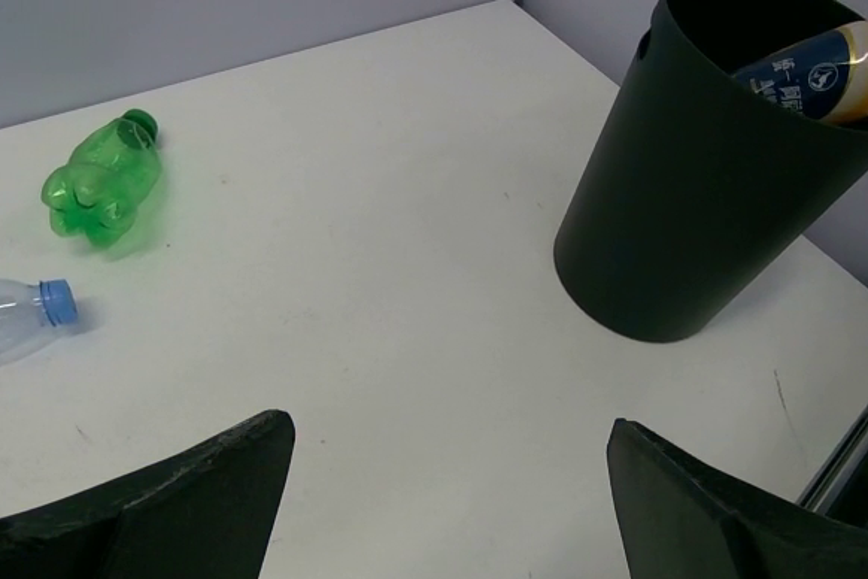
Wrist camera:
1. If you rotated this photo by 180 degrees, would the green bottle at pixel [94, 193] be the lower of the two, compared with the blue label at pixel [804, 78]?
no
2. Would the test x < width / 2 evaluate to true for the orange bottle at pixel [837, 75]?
no
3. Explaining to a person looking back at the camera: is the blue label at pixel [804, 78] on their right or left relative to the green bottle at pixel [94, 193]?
left
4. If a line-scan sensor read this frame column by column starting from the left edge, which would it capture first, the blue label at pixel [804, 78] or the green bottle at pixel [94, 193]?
the green bottle
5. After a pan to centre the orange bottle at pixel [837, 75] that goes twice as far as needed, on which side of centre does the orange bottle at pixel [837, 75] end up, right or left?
left
